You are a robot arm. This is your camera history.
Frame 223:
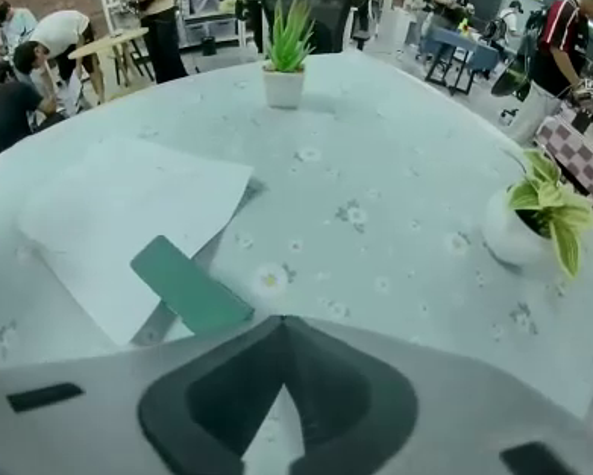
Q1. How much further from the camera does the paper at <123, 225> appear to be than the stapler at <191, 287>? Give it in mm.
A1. ~47 mm.

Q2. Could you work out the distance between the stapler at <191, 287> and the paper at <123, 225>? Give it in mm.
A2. ~102 mm.

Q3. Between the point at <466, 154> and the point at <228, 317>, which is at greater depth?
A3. The point at <466, 154>.

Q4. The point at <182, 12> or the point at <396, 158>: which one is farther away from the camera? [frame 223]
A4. The point at <182, 12>.

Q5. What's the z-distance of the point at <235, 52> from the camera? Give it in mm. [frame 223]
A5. ~2774 mm.

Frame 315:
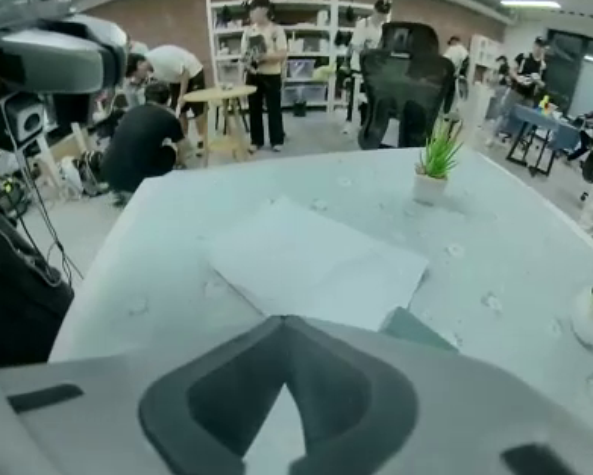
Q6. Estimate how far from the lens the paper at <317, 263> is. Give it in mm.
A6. ~248 mm.

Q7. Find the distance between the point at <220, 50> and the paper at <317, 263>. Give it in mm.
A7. ~4465 mm.

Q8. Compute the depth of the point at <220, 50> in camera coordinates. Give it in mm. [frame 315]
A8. ~3031 mm.

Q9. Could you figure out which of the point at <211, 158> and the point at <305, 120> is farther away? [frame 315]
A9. The point at <305, 120>.

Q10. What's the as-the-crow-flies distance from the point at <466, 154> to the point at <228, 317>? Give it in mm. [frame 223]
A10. ~303 mm.

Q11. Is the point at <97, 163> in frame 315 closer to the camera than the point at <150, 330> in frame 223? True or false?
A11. False.

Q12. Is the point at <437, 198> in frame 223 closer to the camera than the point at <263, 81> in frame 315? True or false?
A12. True.

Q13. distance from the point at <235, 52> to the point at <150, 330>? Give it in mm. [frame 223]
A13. ~4033 mm.

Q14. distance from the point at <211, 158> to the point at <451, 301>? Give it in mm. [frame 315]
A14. ~2439 mm.

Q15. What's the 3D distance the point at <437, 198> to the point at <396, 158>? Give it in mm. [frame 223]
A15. ~58 mm.

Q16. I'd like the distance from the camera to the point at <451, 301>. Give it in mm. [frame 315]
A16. ~208 mm.

